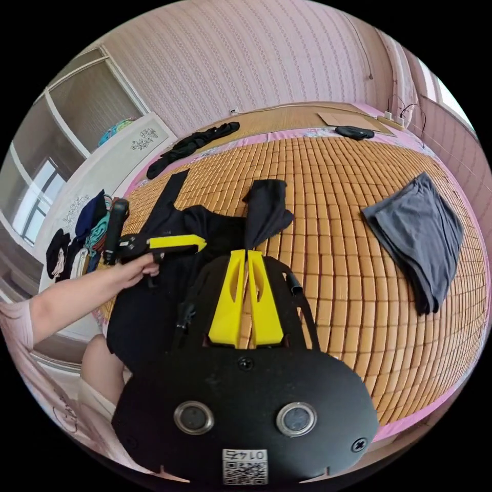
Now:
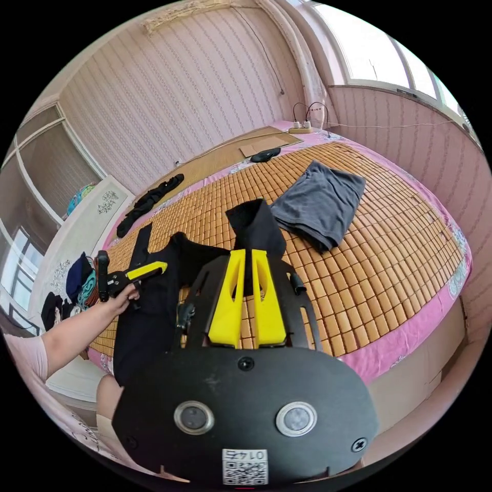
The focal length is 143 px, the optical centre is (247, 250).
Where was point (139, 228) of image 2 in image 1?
[172, 173]
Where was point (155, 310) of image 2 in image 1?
[164, 302]
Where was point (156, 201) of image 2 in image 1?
[199, 146]
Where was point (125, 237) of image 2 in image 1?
[154, 180]
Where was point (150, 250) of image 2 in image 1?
[177, 206]
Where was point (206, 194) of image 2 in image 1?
[271, 152]
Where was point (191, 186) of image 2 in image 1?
[248, 138]
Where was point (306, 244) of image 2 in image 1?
[409, 291]
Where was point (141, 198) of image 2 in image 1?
[182, 140]
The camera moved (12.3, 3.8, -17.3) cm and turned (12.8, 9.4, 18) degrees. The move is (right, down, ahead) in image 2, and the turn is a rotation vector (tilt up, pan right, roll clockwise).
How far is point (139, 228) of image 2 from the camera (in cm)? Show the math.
Match in image 1: (172, 173)
Lens distortion: too large to triangulate
Estimated depth ≈ 85.5 cm
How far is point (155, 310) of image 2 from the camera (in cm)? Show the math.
Match in image 1: (164, 302)
Lens distortion: too large to triangulate
Estimated depth ≈ 38.6 cm
